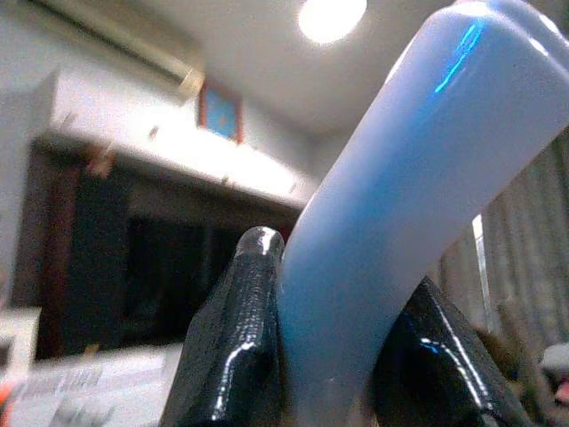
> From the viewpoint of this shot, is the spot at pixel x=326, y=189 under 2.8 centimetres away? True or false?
False
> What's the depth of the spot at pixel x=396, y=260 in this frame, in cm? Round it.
6 centimetres
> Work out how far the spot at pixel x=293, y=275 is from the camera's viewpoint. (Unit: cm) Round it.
7 centimetres
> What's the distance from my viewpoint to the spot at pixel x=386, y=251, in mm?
60 millimetres
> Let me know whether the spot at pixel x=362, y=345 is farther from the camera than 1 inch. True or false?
True
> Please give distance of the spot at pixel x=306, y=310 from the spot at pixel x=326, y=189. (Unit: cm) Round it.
2 centimetres
